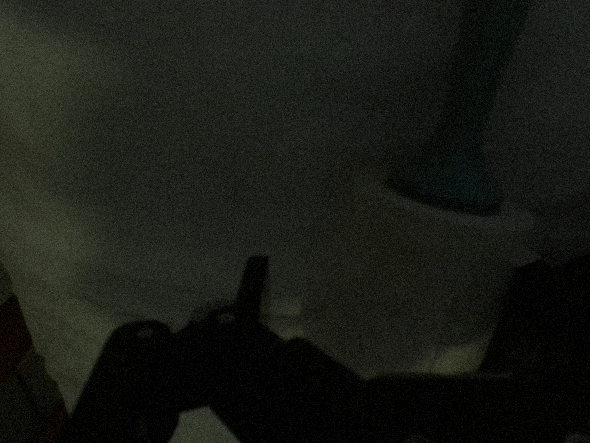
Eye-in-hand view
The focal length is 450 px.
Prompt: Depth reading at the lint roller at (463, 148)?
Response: 14.0 cm.

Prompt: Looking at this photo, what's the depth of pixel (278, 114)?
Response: 17.0 cm.

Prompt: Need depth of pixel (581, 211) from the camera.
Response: 17.8 cm.

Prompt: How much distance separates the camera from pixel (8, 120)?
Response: 18.8 cm.

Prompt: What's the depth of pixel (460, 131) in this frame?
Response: 13.9 cm.

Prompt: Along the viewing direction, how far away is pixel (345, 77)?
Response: 16.2 cm.

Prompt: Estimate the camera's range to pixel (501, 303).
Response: 14.5 cm.

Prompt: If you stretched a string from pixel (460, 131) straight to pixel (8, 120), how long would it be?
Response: 17.6 cm.

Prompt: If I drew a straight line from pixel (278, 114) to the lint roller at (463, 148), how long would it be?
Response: 6.9 cm.

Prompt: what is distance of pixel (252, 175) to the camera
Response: 18.3 cm.

